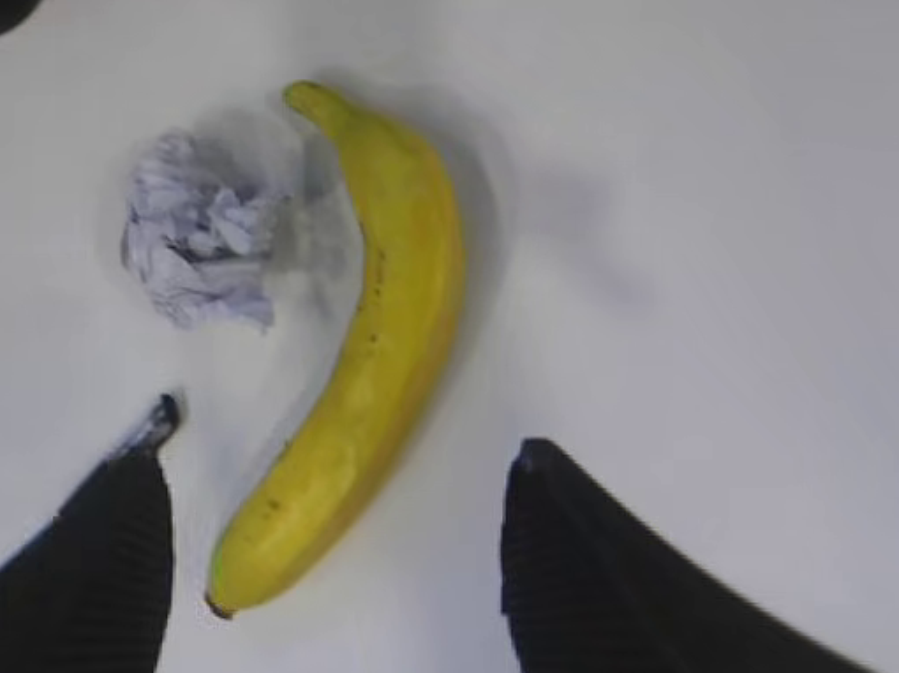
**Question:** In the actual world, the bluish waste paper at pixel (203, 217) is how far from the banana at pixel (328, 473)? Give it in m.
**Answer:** ~0.099 m

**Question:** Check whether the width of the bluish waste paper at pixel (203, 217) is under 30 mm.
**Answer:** No.

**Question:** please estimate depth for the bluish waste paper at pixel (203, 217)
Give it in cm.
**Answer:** Close to 30.5 cm.

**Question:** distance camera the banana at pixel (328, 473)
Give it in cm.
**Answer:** Close to 28.9 cm.

